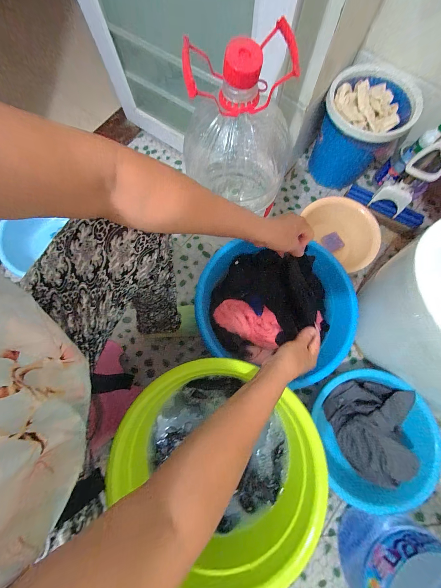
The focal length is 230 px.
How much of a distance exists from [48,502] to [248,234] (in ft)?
1.345

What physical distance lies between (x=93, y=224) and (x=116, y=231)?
0.106ft

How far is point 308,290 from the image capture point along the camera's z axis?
0.677 metres

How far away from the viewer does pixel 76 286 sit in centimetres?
33.9

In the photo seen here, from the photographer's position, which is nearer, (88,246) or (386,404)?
(88,246)

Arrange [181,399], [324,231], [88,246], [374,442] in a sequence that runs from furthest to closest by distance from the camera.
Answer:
[324,231] > [374,442] > [181,399] > [88,246]

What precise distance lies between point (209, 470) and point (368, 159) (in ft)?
3.161

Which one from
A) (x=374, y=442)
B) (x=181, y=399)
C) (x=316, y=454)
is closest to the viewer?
(x=316, y=454)

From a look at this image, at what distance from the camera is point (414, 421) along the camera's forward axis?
0.649 metres

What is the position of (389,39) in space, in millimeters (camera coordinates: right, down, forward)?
(526, -791, 700)

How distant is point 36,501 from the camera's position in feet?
0.745

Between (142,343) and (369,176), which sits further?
(369,176)

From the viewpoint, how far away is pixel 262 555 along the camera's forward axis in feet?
1.324

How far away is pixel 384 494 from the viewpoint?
59.4 centimetres

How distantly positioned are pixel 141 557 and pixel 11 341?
217 mm

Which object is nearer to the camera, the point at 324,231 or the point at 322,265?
the point at 322,265

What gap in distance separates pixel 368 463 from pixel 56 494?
2.290 feet

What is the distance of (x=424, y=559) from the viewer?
0.457 meters

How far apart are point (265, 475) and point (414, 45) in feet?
4.188

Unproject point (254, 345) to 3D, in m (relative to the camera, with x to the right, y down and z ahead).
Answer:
(0.100, 0.149, 0.654)

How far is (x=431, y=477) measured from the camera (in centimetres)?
58.7

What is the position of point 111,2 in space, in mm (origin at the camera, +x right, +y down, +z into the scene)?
(-289, -771, 594)

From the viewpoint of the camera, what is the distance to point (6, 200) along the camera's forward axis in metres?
0.194
